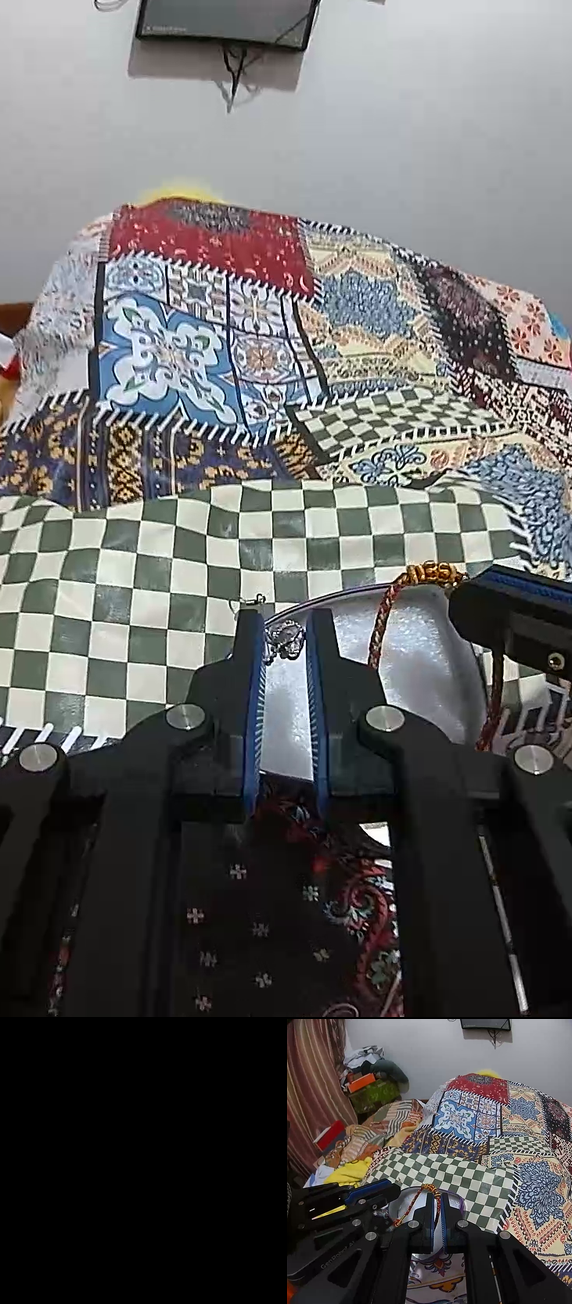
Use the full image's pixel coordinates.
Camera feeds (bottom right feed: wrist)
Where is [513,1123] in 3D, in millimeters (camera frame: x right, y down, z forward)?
(255, -118, 345)

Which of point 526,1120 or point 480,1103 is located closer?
point 526,1120

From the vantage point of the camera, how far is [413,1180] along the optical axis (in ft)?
0.713

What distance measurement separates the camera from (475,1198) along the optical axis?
170 mm

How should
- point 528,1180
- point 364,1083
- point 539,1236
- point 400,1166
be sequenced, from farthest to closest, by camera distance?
1. point 364,1083
2. point 400,1166
3. point 528,1180
4. point 539,1236

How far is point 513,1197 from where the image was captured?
0.143m

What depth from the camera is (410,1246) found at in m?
0.063

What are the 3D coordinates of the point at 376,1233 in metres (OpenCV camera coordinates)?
(-0.031, 0.042, 0.066)

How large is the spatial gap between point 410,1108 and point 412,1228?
84.3cm

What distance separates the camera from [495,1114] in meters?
0.396

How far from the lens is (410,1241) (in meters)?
0.065

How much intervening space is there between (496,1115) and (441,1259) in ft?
1.411

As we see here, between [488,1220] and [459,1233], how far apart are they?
91 mm

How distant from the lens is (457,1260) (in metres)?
0.130

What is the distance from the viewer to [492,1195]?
0.160 meters

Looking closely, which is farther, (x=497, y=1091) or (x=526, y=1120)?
(x=497, y=1091)

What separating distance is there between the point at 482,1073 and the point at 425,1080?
23.19 inches
